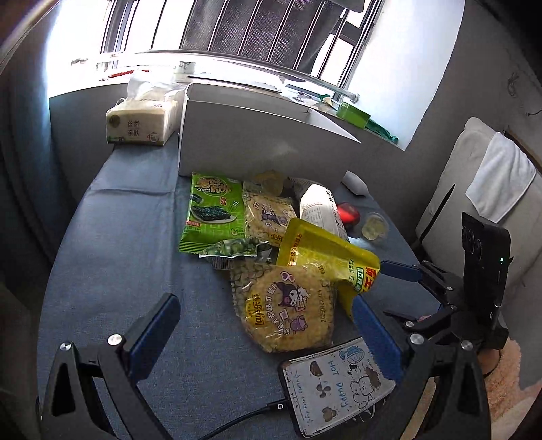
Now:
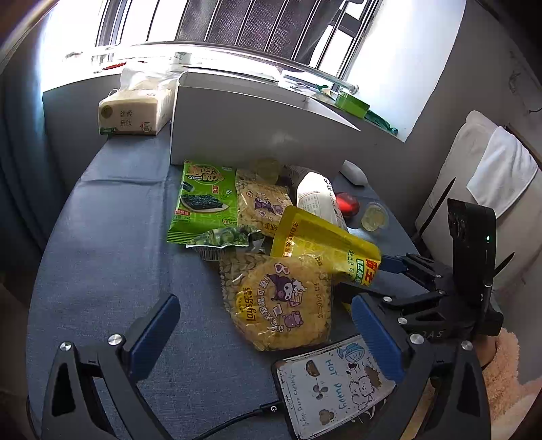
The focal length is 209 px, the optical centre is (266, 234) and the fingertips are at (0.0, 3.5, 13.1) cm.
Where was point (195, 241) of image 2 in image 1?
[207, 251]
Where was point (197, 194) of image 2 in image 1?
[206, 206]
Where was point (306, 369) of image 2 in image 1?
[310, 369]
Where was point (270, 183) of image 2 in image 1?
[275, 195]
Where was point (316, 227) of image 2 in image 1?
[319, 237]
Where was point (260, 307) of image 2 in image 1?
[268, 312]
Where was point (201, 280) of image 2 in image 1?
[212, 287]
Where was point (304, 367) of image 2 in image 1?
[308, 367]
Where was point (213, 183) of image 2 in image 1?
[221, 195]
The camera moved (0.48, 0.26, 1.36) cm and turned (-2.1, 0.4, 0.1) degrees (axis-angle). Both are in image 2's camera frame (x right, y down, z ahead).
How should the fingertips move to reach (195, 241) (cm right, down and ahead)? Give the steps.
Match in image 1: (207, 251)
Lens distortion: small
Corrected for the turn = (207, 251) rotated by (2.1, -0.4, -0.1) degrees = (206, 243)
Shift in x = 206 − 195 = 11 px
Pixels from centre = 206 − 266 = -60 px
Depth = (focal length × move right − pixels from centre × move ahead) ÷ shift = (209 × 0.48 − (-60) × 1.36) ÷ 11 = (100.32 − (-81.6)) ÷ 11 = 181.92 ÷ 11 = 16.5 cm
Right of the camera ≈ -5.9 cm
Down from the camera ≈ 0.6 cm
From the fingertips = (right, down, depth) − fingertips = (-5.9, 0.6, 16.5) − (0.0, 3.5, 13.1) = (-5.9, -2.9, 3.4) cm
Is that point where the fingertips would close? no
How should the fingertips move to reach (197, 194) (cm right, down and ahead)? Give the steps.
Match in image 1: (206, 206)
Lens distortion: small
Corrected for the turn = (206, 206) rotated by (2.1, -0.4, -0.1) degrees = (204, 198)
Shift in x = 204 − 197 = 7 px, too small to triangulate
Depth ≈ 22.0 cm
Right of the camera ≈ -7.7 cm
Down from the camera ≈ -4.4 cm
From the fingertips = (right, down, depth) − fingertips = (-7.7, -4.4, 22.0) − (0.0, 3.5, 13.1) = (-7.7, -7.9, 8.9) cm
Is that point where the fingertips would close? no
